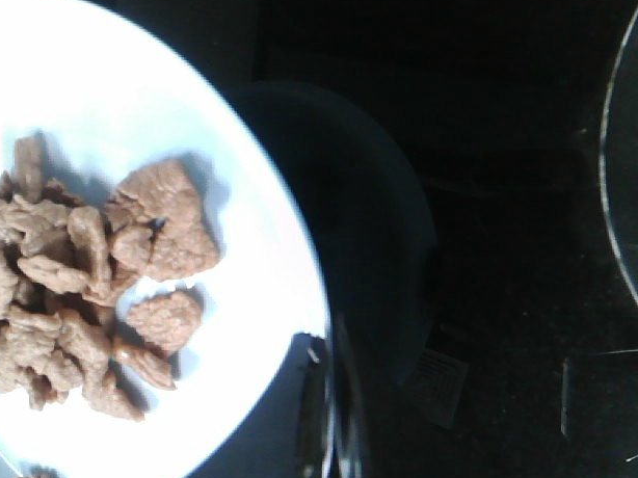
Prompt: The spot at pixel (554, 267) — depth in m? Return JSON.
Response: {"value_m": 0.155}

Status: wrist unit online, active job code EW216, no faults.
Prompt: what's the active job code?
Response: EW216

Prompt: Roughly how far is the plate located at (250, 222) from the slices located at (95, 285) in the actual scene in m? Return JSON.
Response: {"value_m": 0.060}

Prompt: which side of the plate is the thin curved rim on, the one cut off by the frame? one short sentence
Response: The thin curved rim is to the right of the plate.

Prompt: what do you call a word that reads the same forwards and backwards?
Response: a palindrome

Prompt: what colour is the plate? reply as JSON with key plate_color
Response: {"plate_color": "white"}

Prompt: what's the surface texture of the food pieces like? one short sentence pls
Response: The pieces have a rough, lumpy surface.

